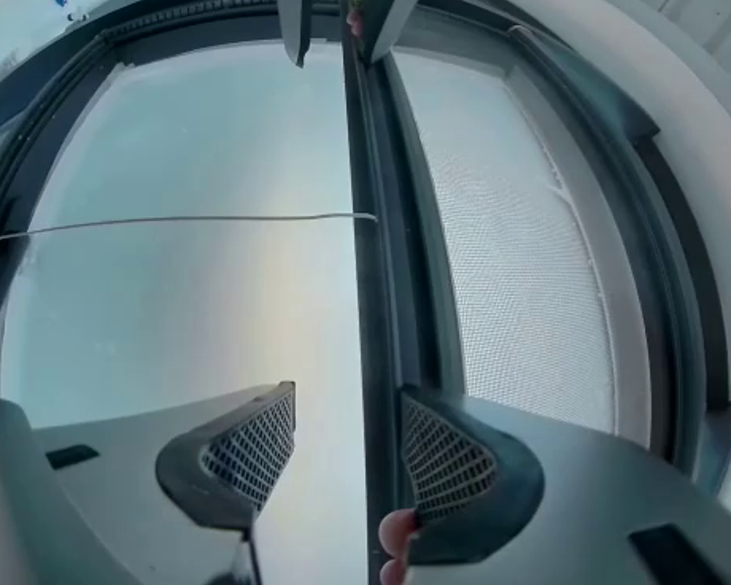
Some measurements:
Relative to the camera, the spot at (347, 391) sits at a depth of 17.4 cm.
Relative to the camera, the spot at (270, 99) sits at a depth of 21.4 cm.
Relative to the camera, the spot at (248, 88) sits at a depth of 21.2 cm.
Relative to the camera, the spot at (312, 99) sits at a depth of 22.4 cm.
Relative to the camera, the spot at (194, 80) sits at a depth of 20.3 cm.
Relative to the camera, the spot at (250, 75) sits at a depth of 21.8 cm.
